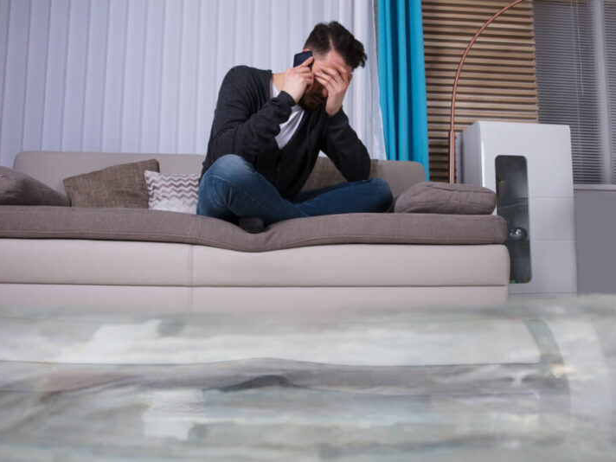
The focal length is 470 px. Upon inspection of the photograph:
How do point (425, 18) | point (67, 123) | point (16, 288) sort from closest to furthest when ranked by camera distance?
point (16, 288) → point (67, 123) → point (425, 18)

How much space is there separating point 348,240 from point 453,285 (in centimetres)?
37

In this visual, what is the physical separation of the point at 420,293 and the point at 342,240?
0.97 feet

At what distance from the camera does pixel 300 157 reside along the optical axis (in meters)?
1.82

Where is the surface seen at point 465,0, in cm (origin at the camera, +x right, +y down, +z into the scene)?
(120, -175, 357)

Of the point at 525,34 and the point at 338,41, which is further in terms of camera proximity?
the point at 525,34

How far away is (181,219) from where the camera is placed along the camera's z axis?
4.68ft

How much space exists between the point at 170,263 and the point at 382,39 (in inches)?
95.7

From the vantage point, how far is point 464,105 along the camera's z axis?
3.53m

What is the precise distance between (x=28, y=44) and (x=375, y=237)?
2.75 metres

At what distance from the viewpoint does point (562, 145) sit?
9.62 ft

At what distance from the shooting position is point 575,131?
12.1ft

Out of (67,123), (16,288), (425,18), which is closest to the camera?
(16,288)

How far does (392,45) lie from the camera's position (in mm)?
3237

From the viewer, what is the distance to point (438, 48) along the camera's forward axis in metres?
3.55

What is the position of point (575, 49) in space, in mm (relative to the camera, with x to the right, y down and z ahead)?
(2127, -1441, 3748)

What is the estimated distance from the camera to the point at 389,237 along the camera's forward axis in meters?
1.50

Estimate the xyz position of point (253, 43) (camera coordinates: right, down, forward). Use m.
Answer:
(-0.36, -1.24, 3.10)

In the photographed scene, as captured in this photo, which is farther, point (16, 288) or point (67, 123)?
point (67, 123)

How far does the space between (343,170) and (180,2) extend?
194 centimetres

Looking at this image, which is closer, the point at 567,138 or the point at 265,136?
the point at 265,136

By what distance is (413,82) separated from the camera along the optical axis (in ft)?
10.4

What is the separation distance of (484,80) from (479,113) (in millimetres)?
267
